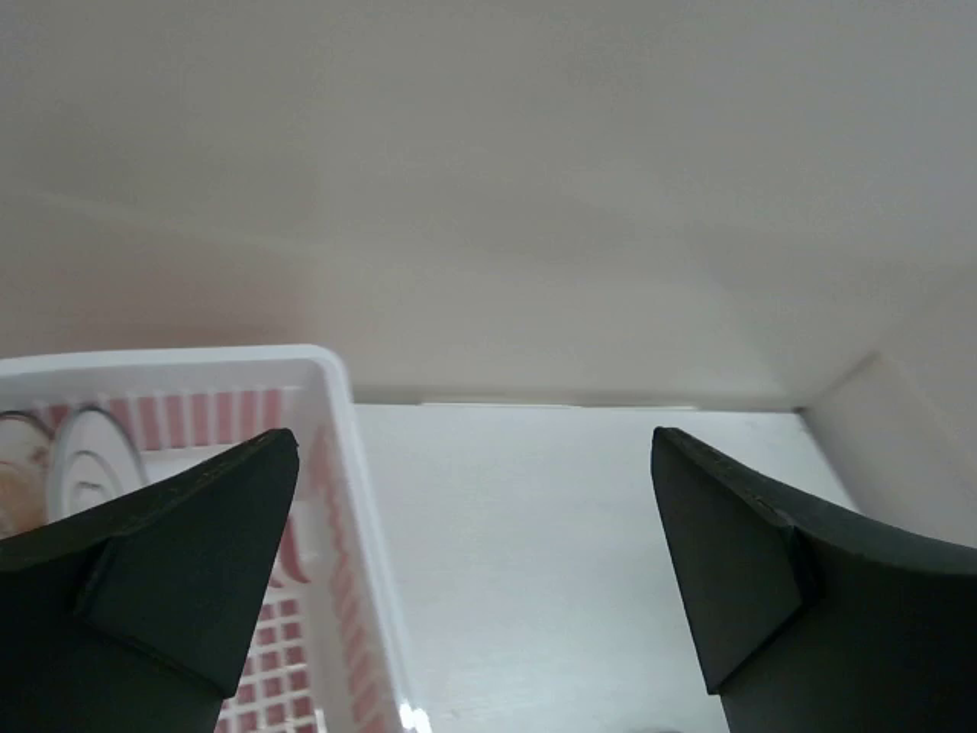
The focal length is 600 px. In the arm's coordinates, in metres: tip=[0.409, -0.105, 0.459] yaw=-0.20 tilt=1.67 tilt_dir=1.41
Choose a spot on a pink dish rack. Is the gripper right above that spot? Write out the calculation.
Pink dish rack: pixel (327, 660)
Where the gripper would land: below the picture
Gap right in the picture ~ 0.010 m
Gap up in the picture ~ 0.087 m
Picture right, in the arm's axes = (cos(yaw), sin(yaw)) = (cos(-0.20), sin(-0.20)) = (0.980, -0.199)
Picture up, in the arm's axes = (-sin(yaw), cos(yaw)) = (0.199, 0.980)
Move = gap right * picture right + gap up * picture up = 0.010 * (0.980, -0.199) + 0.087 * (0.199, 0.980) = (0.027, 0.083) m
Target = tip + move = (0.409, -0.105) + (0.027, 0.083) = (0.436, -0.022) m
Length of the move = sqrt(0.027**2 + 0.083**2) = 0.087 m
Lined up (within 0.02 m)? 0.087 >= 0.02, so no
